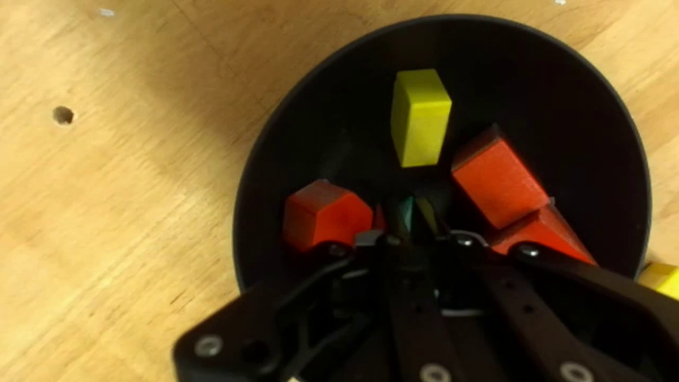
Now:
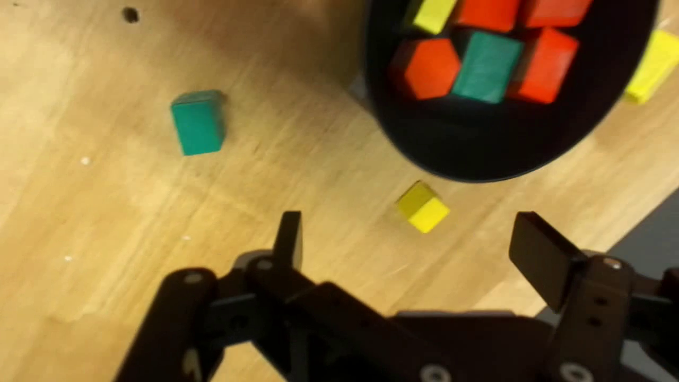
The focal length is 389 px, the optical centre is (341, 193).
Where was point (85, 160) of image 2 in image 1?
out of view
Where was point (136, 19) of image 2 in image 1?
[69, 121]
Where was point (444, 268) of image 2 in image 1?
out of view
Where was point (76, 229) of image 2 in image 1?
out of view
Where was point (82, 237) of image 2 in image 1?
out of view
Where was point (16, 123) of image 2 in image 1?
out of view
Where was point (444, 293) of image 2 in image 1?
out of view
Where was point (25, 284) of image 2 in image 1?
out of view
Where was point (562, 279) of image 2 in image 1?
on the gripper
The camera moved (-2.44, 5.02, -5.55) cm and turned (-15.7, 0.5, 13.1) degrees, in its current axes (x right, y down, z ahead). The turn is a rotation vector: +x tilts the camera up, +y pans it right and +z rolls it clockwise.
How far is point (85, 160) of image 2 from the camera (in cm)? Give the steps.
Same point in image 1: out of view, so can't triangulate
Depth by eye ≈ 27.0 cm
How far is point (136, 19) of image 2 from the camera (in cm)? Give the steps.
Same point in image 1: (69, 121)
Lens distortion: small
Corrected for the turn = (69, 121) rotated by (15.7, -0.5, -13.1) degrees = (22, 74)
Disparity in x = 22 - 136 = -114 px
Pixels from centre = 22 - 341 = -319 px
Depth = (focal length · move right - pixels from centre · move ahead) / disparity = (389 · (-2.44) - (-319) · (-5.55)) / (-114) = (-949.16 - 1770.45) / (-114) = -2719.61 / (-114) = 23.9 cm
